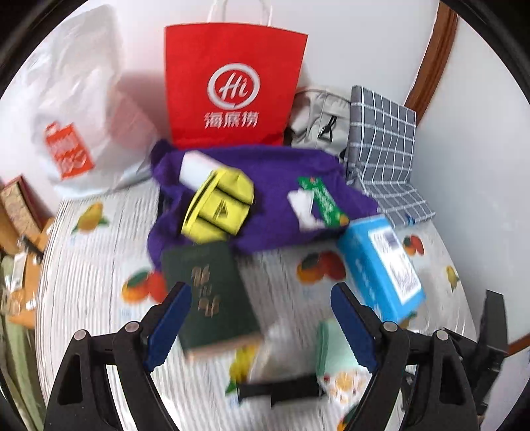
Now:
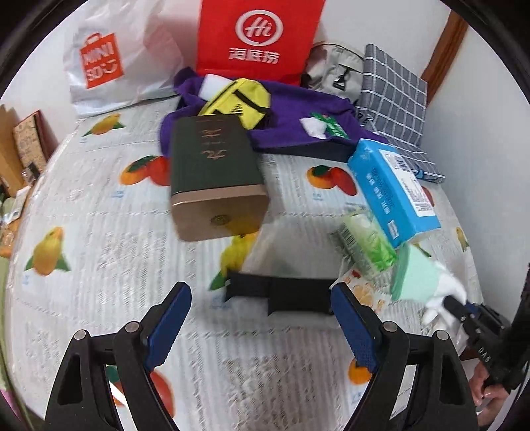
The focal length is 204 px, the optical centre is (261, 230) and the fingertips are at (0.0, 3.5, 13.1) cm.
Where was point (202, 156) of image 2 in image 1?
[199, 314]
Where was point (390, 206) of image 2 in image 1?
[376, 294]
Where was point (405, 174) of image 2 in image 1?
[393, 256]
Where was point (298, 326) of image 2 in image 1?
[297, 409]
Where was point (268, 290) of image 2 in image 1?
[270, 389]
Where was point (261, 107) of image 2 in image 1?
[245, 200]
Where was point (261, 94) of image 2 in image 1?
[244, 185]
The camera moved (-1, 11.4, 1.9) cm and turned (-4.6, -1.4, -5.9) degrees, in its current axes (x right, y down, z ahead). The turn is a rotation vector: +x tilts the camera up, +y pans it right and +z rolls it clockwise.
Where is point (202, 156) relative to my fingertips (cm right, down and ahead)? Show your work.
In image 1: (199, 314)
Lens distortion: too large to triangulate
Estimated depth ≈ 16.0 cm
Right of the camera ≈ -5.0 cm
Down from the camera ≈ -6.3 cm
Offset = (right, down, depth) - fingertips = (-5.0, -6.3, 16.0) - (0.0, 3.5, 13.1) = (-5.0, -9.8, 2.9) cm
Would the fingertips close on that exact spot? no
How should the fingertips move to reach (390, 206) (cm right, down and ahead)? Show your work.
In image 1: (376, 294)
Lens distortion: too large to triangulate
Estimated depth ≈ 22.2 cm
Right of the camera ≈ 16.5 cm
Down from the camera ≈ -3.1 cm
Offset = (right, down, depth) - fingertips = (16.5, -3.1, 22.2) - (0.0, 3.5, 13.1) = (16.5, -6.6, 9.1) cm
Would the fingertips close on that exact spot? no
